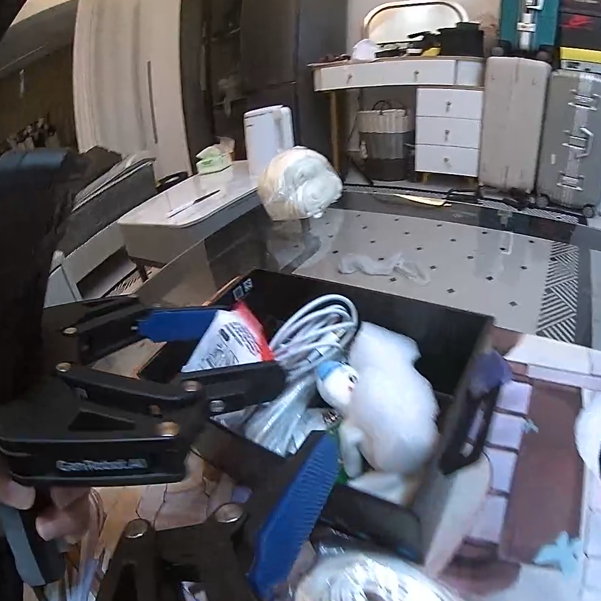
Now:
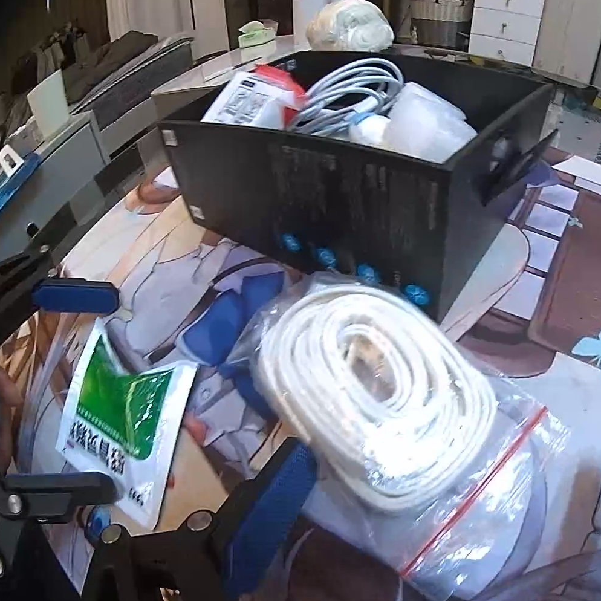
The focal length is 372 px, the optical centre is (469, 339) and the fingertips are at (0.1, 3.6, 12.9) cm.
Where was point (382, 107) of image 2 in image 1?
[341, 345]
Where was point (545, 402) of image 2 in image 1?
out of view
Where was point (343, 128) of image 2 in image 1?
[309, 374]
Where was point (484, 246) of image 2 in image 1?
[451, 487]
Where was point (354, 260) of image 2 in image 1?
[348, 526]
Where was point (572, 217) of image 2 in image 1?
[527, 421]
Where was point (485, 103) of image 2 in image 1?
[435, 335]
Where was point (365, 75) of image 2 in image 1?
[325, 318]
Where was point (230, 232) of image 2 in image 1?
[228, 469]
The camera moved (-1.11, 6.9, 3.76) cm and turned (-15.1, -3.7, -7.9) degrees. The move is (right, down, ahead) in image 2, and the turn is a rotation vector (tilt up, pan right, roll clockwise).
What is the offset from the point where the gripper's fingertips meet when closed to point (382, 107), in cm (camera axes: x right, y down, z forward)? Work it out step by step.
Same point in image 1: (341, 345)
Lens distortion: too large to triangulate
Depth by eye ≈ 17.7 cm
Right of the camera ≈ -5.0 cm
Down from the camera ≈ -13.2 cm
From the fingertips = (right, down, depth) - fingertips = (-5.0, -13.2, 17.7) - (0.1, 3.6, 12.9) = (-5.1, -16.8, 4.8) cm
Between the fingers? no
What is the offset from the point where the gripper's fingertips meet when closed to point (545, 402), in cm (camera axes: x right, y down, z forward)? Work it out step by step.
Same point in image 1: out of view, so can't triangulate
Depth by eye ≈ 13.9 cm
Right of the camera = (x - centre x) × depth / focal length = (545 - 469) × 13.9 / 372 = 2.8 cm
Down from the camera = (y - centre y) × depth / focal length = (402 - 339) × 13.9 / 372 = 2.4 cm
From the fingertips = (right, down, depth) - fingertips = (2.8, 2.4, 13.9) - (0.1, 3.6, 12.9) = (2.7, -1.2, 1.0) cm
Between the fingers? maybe
